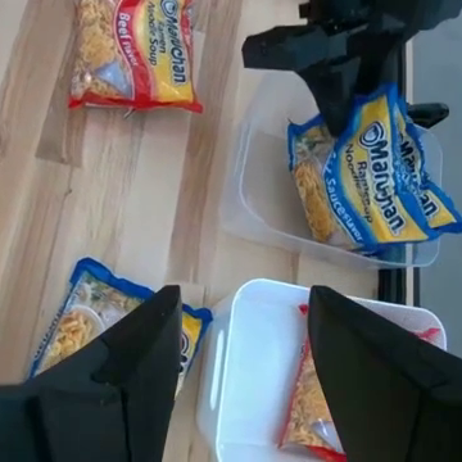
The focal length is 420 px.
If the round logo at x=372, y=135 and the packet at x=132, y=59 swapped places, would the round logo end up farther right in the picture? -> no
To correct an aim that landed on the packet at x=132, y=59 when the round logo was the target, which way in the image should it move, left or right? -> right
